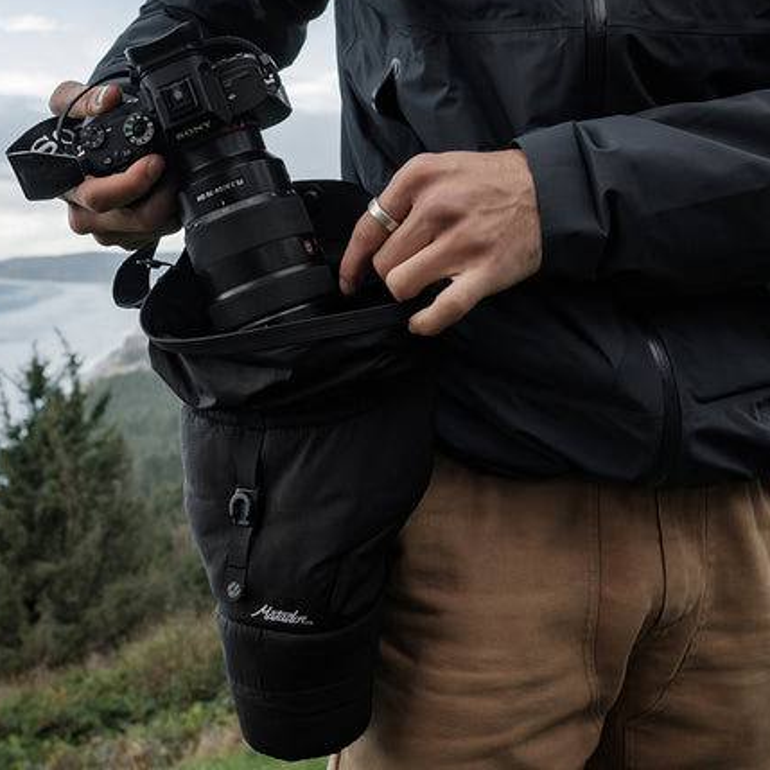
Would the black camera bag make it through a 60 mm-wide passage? No
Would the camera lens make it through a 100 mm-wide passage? Yes
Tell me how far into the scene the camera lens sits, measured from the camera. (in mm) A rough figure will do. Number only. 907
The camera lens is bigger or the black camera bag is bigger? black camera bag
